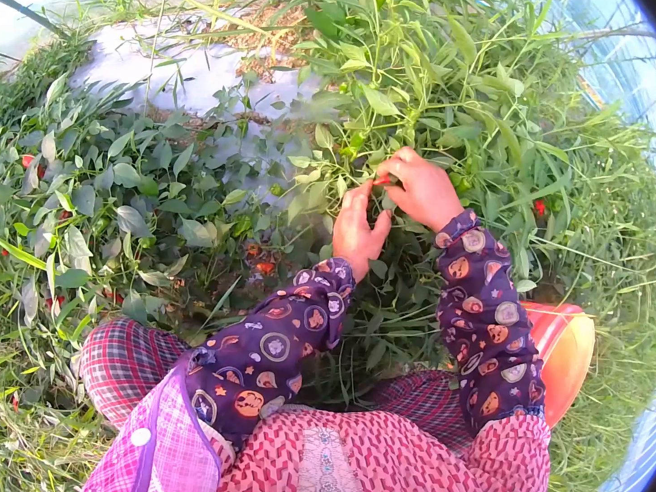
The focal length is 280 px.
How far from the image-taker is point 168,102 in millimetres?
583

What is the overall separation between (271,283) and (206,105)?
0.497m

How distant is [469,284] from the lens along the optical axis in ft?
1.082

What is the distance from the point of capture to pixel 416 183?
35.1 centimetres

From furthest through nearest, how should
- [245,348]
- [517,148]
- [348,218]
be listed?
[348,218] → [245,348] → [517,148]

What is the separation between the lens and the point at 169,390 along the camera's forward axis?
150 mm

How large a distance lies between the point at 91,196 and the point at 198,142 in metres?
0.409

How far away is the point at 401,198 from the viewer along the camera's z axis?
1.242 ft

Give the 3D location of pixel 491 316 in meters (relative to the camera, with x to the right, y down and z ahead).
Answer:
(0.215, 0.089, 0.306)

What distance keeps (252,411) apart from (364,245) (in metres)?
0.264

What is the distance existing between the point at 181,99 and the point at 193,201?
1.273ft

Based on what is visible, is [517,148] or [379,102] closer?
[517,148]

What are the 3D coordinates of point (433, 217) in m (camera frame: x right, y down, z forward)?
(0.140, -0.038, 0.345)

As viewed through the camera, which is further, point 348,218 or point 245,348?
point 348,218

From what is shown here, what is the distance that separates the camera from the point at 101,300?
0.341m

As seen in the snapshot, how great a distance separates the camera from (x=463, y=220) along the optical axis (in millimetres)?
329

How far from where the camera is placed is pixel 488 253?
0.320 metres

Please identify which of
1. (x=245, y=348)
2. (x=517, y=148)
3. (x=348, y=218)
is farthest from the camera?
(x=348, y=218)

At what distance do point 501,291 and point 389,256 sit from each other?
0.275 metres

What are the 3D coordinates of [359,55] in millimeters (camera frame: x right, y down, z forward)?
(49, -248, 298)

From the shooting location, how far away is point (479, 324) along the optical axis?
311 millimetres

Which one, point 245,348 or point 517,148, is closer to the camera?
point 517,148

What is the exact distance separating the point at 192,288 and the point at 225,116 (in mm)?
409
